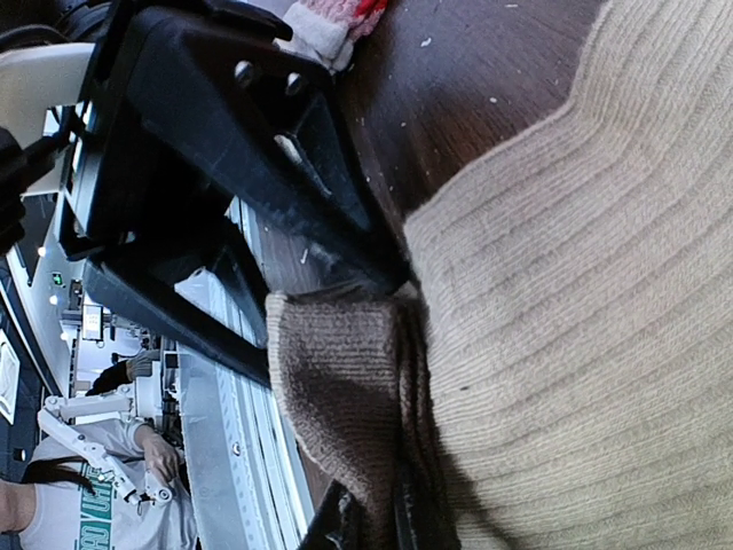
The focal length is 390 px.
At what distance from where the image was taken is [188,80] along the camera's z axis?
0.225 feet

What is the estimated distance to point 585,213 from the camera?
6.4 centimetres

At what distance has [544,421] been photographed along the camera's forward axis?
6.7 cm

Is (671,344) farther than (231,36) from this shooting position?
No

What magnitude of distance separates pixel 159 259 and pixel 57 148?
5.4 centimetres

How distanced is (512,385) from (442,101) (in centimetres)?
7.5

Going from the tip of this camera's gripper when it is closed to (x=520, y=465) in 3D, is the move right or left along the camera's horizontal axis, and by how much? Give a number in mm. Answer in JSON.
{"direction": "right", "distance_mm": 29}

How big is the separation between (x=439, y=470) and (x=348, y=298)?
4.9 cm

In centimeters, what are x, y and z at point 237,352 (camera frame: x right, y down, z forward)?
(-4.0, 2.4, 11.1)

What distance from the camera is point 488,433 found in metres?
0.076

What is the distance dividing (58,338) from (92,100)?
4.412m

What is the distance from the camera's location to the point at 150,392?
82.9 centimetres

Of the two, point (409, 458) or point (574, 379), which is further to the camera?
point (409, 458)

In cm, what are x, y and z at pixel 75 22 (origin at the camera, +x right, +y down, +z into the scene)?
(-10.9, -9.2, 9.3)

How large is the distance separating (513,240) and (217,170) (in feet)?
0.212

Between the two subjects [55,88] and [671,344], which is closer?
[671,344]

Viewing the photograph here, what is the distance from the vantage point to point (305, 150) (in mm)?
112

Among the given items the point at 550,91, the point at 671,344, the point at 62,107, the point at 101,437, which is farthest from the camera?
the point at 101,437

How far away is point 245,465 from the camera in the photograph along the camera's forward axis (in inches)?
8.85

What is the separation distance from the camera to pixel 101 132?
8.0cm

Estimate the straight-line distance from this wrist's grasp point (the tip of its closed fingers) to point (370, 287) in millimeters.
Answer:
52

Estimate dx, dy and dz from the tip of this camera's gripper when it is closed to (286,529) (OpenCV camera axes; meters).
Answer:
(-0.047, 0.083, 0.082)

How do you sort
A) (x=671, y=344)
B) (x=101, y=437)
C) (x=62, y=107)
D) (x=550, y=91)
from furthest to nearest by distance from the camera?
(x=101, y=437) > (x=62, y=107) > (x=550, y=91) > (x=671, y=344)

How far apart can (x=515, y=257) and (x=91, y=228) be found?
115 millimetres

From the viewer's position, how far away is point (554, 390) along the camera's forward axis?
66mm

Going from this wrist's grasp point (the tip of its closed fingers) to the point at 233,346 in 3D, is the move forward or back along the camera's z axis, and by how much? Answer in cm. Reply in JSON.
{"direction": "forward", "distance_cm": 2.0}

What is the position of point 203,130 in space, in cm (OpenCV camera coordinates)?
(-3.6, -3.0, 7.3)
